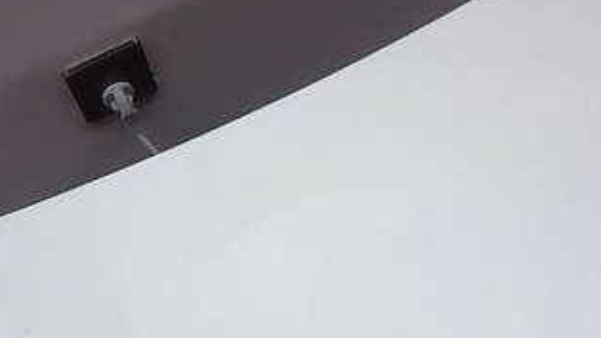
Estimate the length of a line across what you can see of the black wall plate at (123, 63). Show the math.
True size ≈ 8.4 cm
Opposite edges: (75, 99), (148, 66)
Apparent size = √((148 - 75)² + (99 - 66)²) = 80 px
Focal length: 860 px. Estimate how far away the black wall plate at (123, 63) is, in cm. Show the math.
Distance from the camera = focal length × true size / apparent size = 860 × 8.4 / 80 = 90.3 cm
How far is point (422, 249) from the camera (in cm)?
44.9
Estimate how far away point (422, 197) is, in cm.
46.3
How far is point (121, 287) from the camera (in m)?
0.456
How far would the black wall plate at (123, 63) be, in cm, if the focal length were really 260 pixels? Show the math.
Distance from the camera = focal length × true size / apparent size = 260 × 8.4 / 80 = 27.3 cm
